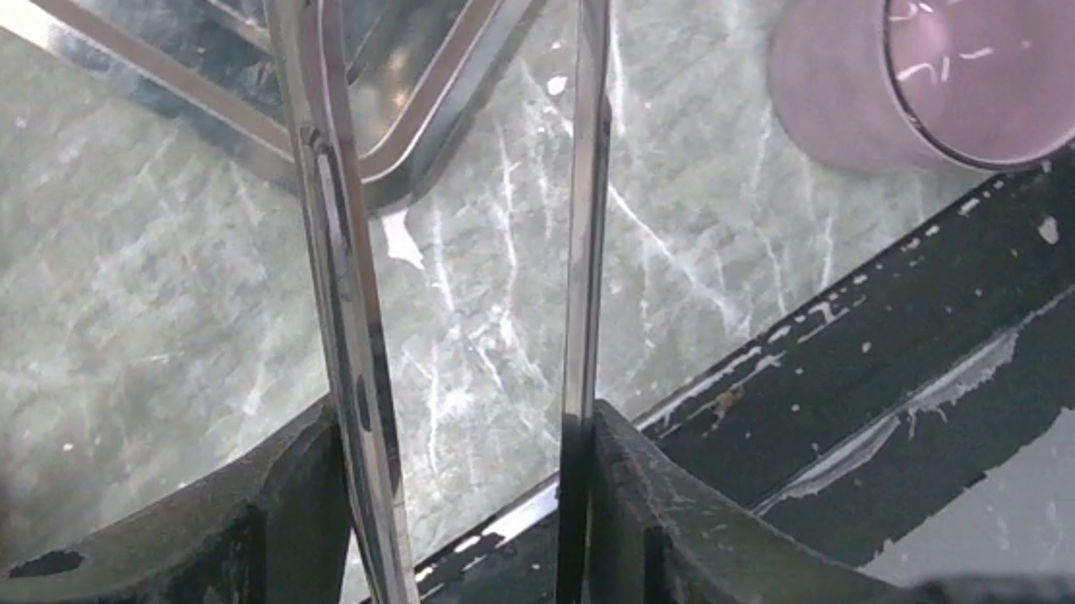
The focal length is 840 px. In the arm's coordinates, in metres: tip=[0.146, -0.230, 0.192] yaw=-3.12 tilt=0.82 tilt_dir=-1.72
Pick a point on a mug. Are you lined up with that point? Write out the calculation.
Mug: pixel (953, 31)
Where the gripper would land, going straight down: (402, 313)
Error right in the picture ≈ 0.220 m
Error up in the picture ≈ 0.116 m
Picture right, in the arm's axes = (cos(yaw), sin(yaw)) = (cos(-3.12), sin(-3.12)) = (-1.000, -0.022)
Picture up, in the arm's axes = (-sin(yaw), cos(yaw)) = (0.022, -1.000)
Move = error right × picture right + error up × picture up = 0.220 × (-1.000, -0.022) + 0.116 × (0.022, -1.000) = (-0.217, -0.121) m
New position = tip + move = (0.146, -0.230) + (-0.217, -0.121) = (-0.071, -0.351) m
Length of the move = √((-0.217)² + (-0.121)²) = 0.248 m
Lined up (within 0.02 m)? 0.248 ≥ 0.02, so no
